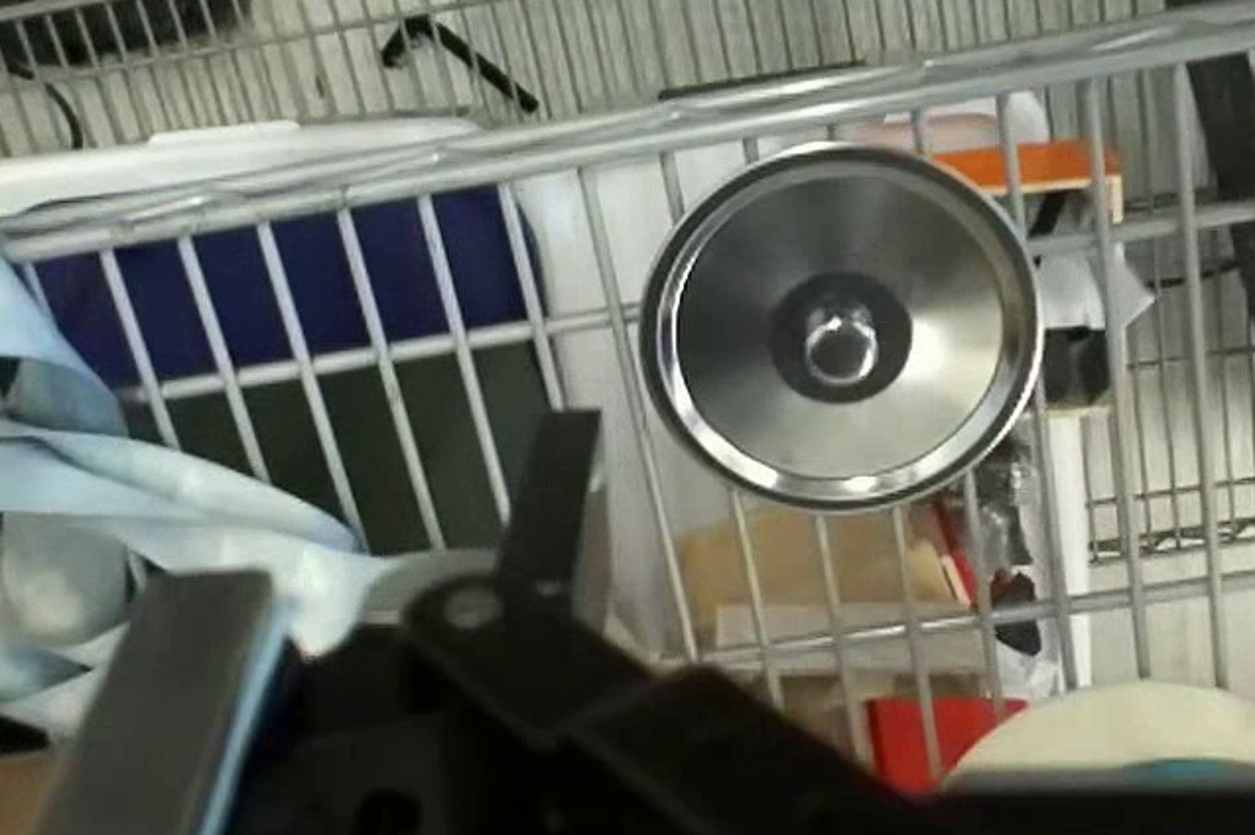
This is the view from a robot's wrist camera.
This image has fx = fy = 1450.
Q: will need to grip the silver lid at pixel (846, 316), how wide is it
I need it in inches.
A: Just about 3.7 in.
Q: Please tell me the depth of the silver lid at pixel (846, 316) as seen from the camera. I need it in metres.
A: The camera is 0.349 m from the silver lid at pixel (846, 316).
